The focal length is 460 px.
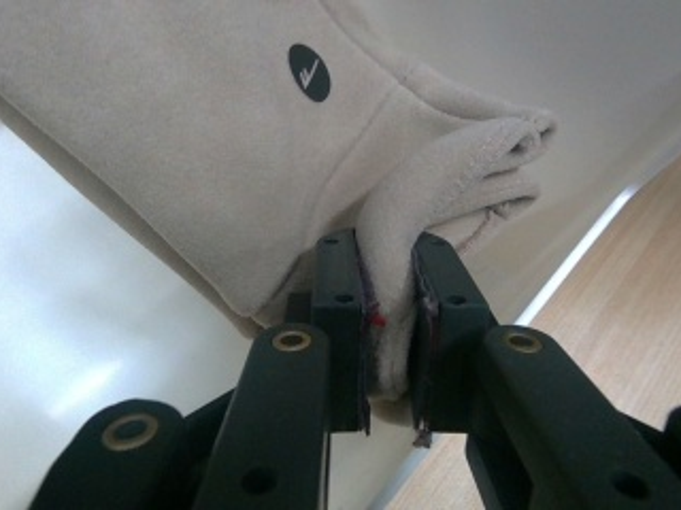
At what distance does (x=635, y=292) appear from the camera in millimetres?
216

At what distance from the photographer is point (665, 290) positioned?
218mm

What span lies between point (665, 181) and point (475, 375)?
0.794 ft

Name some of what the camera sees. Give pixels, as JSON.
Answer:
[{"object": "round black logo", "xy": [309, 71]}]

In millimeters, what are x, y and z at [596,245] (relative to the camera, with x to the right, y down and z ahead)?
(126, -5, 227)

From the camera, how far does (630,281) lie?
21.8 centimetres

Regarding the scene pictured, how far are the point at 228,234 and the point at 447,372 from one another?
2.66 inches

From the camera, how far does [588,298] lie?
0.21 metres

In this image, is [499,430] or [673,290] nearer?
[499,430]

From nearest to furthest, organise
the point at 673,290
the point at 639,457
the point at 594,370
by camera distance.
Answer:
the point at 639,457 < the point at 594,370 < the point at 673,290

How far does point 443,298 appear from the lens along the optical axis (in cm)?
7.9

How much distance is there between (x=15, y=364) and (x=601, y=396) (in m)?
0.19

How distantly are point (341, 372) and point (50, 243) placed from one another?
0.17 m

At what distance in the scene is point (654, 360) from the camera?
200 mm

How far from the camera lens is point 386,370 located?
0.296 ft

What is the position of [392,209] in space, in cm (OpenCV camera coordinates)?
(1.2, -1.1, 10.7)

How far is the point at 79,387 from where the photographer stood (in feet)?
0.55

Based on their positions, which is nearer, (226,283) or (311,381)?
(311,381)
